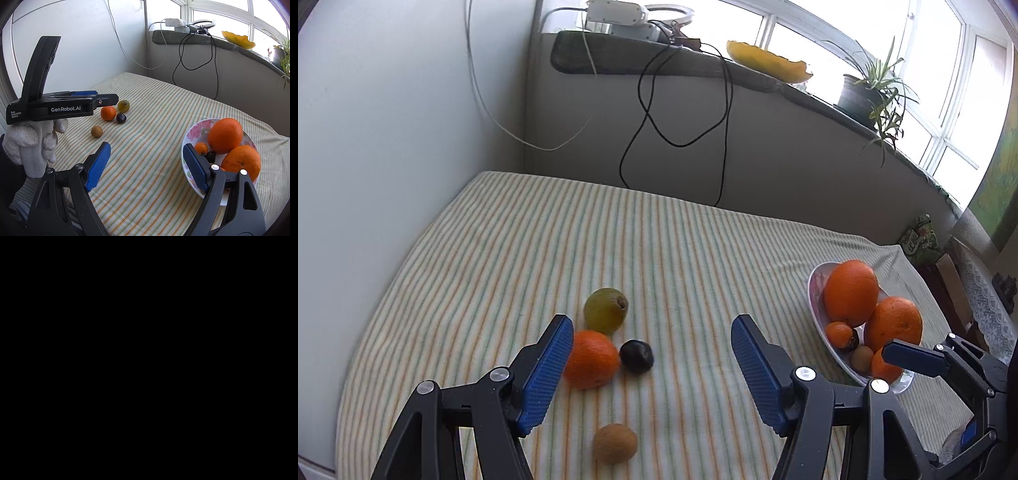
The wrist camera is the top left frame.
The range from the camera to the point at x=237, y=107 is 16.8 in.
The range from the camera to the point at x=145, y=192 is 5.6 in.
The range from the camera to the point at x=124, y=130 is 9.5 in.
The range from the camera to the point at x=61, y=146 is 8.2 in.
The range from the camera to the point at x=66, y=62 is 11.0 in.
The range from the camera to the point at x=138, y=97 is 13.2 in.
